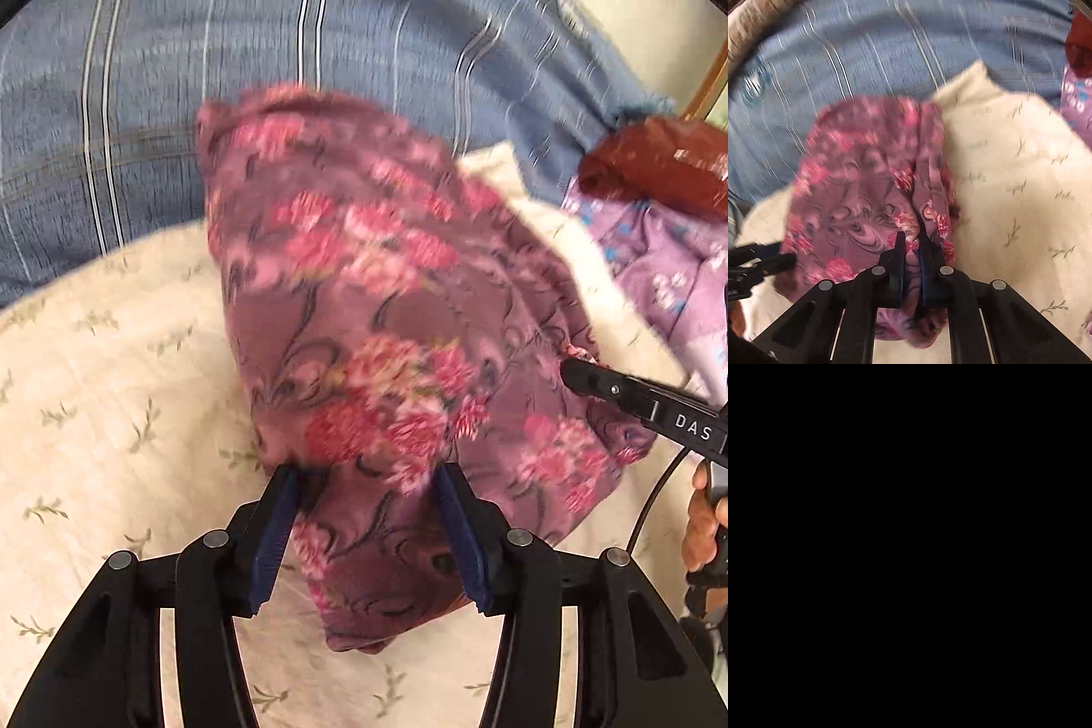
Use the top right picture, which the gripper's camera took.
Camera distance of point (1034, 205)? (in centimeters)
I'd estimate 13.0 centimeters.
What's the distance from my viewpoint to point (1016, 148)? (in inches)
Roughly 6.5 inches from the viewpoint.
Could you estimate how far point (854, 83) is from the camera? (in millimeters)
254 millimeters or so.
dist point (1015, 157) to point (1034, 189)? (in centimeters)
Around 4.2 centimeters.
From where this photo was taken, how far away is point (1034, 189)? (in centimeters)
I'd estimate 13.9 centimeters.
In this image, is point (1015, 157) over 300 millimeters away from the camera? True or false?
false
